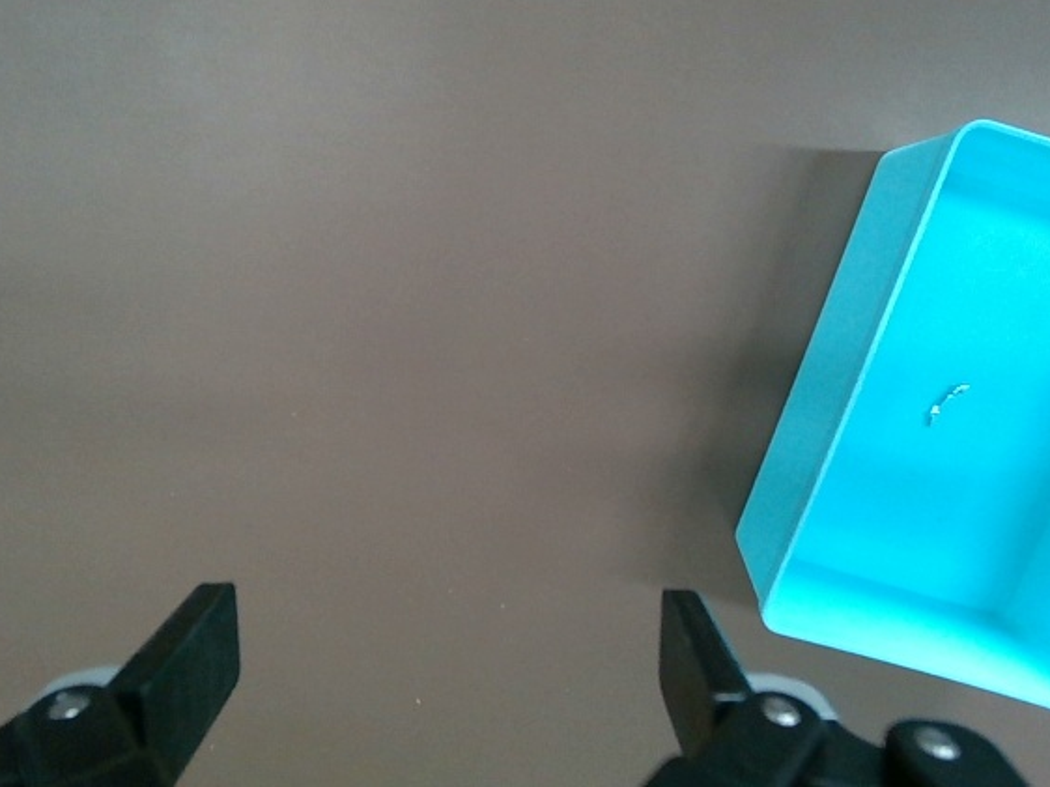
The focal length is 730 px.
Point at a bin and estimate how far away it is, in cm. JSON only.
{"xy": [826, 453], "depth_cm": 43.8}
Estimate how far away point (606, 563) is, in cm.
55.4
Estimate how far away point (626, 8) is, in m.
0.475
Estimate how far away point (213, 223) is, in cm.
50.9
